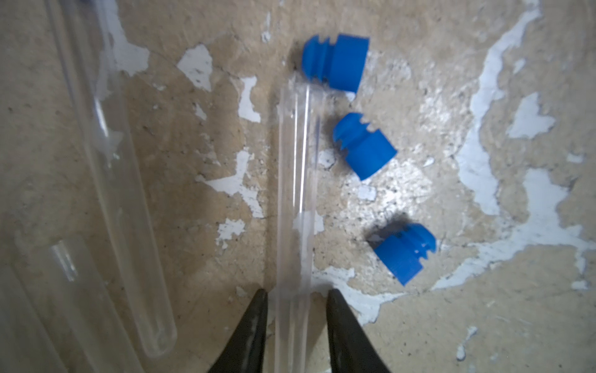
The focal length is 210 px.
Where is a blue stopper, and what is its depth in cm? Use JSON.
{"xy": [330, 62], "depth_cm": 7.0}
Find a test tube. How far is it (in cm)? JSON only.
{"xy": [75, 281], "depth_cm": 10.2}
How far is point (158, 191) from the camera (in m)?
0.09
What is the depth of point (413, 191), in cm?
8.6
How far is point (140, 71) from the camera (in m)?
0.08
